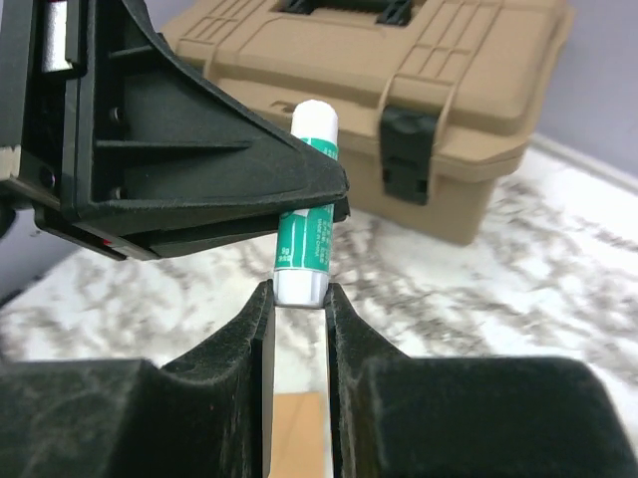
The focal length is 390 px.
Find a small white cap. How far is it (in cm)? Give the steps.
Location: (315, 119)
Opposite edges: (293, 116), (337, 124)
Apparent size = √((337 − 293)² + (124 − 116)²) = 45 px
Physical size ≈ 1.7 cm
Depth = focal length × physical size / apparent size = 390 × 1.7 / 45 = 14.7 cm
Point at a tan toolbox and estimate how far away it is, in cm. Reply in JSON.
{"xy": [435, 84], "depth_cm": 32.9}
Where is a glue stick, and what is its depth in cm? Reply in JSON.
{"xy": [304, 238], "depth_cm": 13.2}
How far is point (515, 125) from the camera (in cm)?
31.4
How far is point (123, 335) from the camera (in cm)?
49.2
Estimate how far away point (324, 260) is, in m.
0.135
